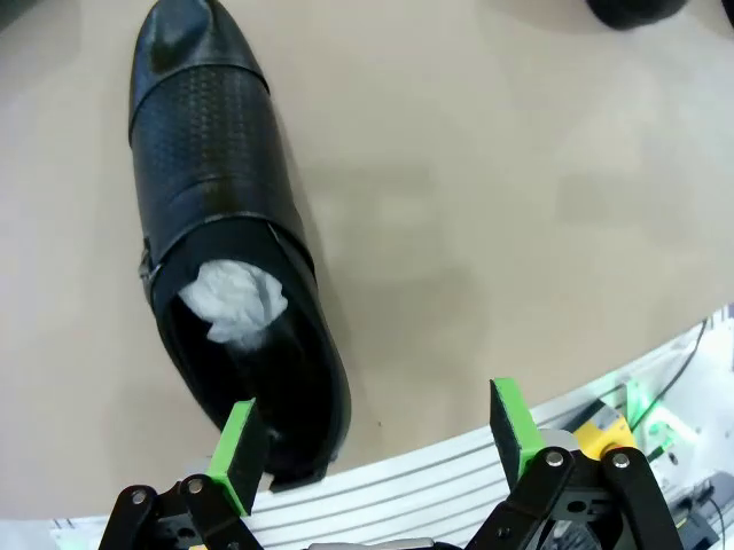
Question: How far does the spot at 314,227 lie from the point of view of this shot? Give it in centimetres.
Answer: 24.4 cm

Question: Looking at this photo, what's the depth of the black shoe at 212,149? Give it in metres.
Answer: 0.167 m

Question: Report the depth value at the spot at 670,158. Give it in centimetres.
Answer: 26.4 cm

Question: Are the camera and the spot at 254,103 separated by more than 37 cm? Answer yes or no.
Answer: no

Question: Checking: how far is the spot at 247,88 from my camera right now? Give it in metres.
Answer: 0.187 m

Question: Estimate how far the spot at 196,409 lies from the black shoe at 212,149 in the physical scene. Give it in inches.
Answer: 6.9 in

